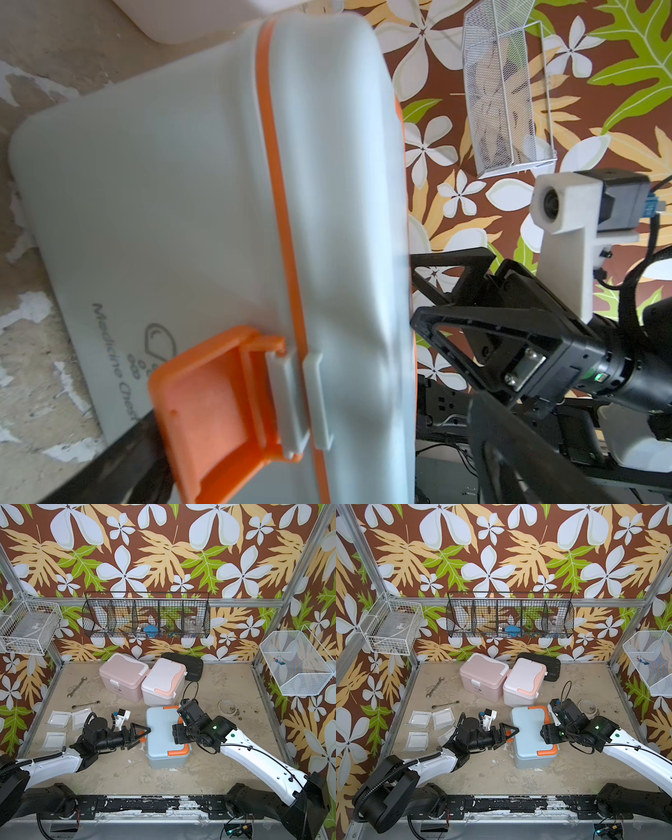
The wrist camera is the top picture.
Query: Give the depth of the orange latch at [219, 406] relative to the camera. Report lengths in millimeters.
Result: About 82 mm from the camera.
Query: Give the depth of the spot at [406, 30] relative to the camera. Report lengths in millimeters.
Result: About 633 mm from the camera.
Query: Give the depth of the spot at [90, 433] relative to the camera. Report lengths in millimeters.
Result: About 144 mm from the camera.
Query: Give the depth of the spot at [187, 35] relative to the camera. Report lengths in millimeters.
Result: About 181 mm from the camera.
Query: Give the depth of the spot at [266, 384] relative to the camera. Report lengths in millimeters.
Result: About 88 mm from the camera.
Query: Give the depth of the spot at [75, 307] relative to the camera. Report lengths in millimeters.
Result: About 124 mm from the camera.
